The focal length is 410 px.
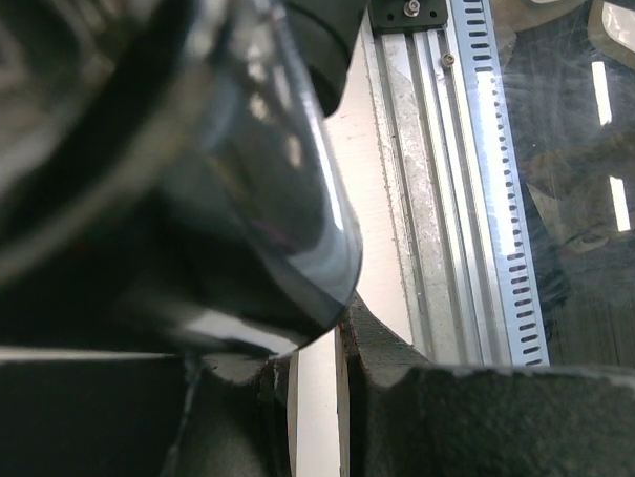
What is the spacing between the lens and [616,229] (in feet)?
1.285

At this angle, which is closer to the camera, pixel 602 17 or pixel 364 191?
pixel 364 191

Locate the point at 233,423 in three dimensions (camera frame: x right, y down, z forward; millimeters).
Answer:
(-10, 23, 51)

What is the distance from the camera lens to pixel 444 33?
368mm

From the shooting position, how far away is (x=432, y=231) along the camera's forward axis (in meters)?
0.360

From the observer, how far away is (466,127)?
0.368 metres

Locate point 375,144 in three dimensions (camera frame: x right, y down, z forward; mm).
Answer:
(49, -80, 351)

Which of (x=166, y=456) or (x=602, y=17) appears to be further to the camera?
(x=602, y=17)

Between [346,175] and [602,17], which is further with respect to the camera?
[602,17]

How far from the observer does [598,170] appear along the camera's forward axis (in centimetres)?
39.0

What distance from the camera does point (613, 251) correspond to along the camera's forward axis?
39.0cm

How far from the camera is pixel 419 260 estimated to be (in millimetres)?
357

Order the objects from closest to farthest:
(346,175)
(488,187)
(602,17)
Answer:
(346,175) → (488,187) → (602,17)

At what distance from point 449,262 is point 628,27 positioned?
30.0 centimetres

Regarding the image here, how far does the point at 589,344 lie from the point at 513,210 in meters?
0.147

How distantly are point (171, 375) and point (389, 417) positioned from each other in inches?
1.06

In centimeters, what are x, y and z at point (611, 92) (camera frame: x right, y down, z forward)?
(28.7, -14.2, 39.6)

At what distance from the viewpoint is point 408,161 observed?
359mm

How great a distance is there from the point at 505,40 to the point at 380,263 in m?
0.240

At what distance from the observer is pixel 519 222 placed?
0.374 meters

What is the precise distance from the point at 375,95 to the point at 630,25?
0.278 m

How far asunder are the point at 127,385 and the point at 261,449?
0.036 metres

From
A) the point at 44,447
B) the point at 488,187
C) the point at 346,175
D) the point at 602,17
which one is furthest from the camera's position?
the point at 602,17
